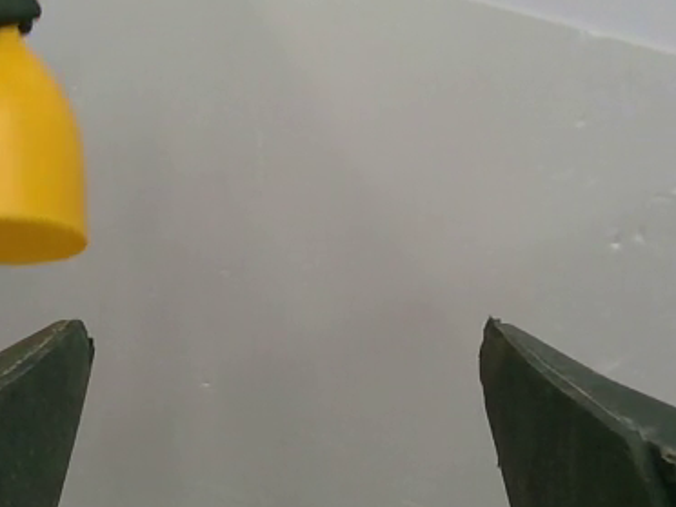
[request] What is the distance between the camera and the surface at (378, 351) (metres)? Digits only.
[reply] 0.542
[request] How far is the surface at (119, 229) from where the picture was taken (metres)? Digits only.
[reply] 0.603
[request] Quick one: depth of the surface at (346, 140) (metres)? Digits only.
[reply] 0.525
